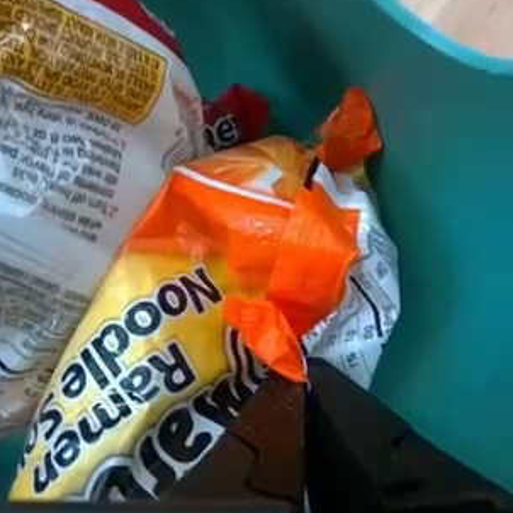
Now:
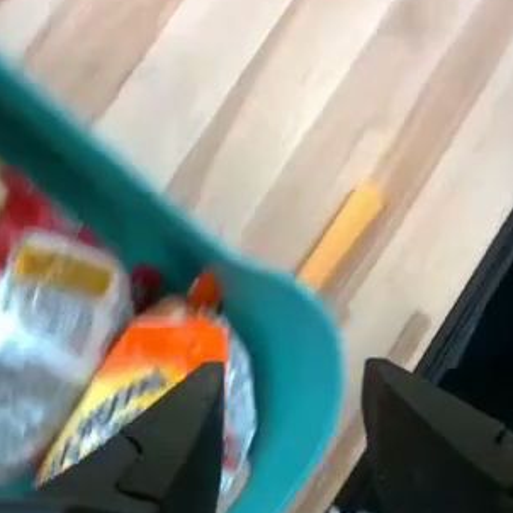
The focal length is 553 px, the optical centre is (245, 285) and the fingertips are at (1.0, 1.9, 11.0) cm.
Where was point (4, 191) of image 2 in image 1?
out of view
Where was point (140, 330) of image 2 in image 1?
[191, 188]
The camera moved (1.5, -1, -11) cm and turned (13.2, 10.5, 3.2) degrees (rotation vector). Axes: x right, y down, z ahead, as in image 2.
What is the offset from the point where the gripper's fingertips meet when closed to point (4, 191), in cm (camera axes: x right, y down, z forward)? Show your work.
Same point in image 1: out of view, so can't triangulate
Depth ≈ 18.3 cm
Right of the camera = (x − centre x) × depth / focal length = (4 − 245) × 18.3 / 553 = -8.0 cm
Down from the camera = (y − centre y) × depth / focal length = (191 − 285) × 18.3 / 553 = -3.1 cm
Offset = (right, down, depth) − fingertips = (-8.0, -3.1, 18.3) − (1.0, 1.9, 11.0) = (-9.0, -5.0, 7.3) cm
Between the fingers? no
